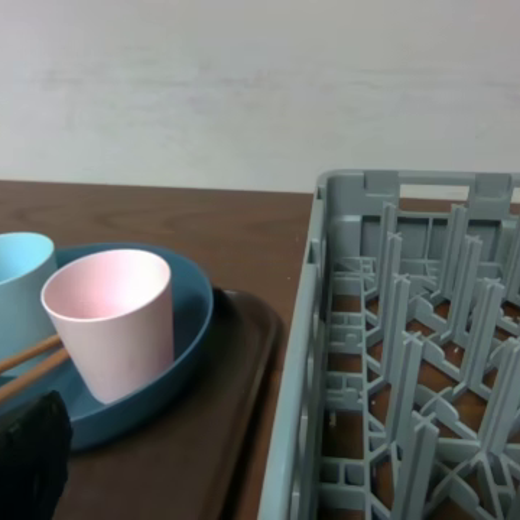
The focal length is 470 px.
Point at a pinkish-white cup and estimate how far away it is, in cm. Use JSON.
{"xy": [106, 296], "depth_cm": 31.6}
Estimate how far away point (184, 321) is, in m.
0.362
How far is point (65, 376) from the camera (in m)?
0.329
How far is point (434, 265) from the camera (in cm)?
41.9
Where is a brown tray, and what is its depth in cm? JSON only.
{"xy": [156, 475], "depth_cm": 26.9}
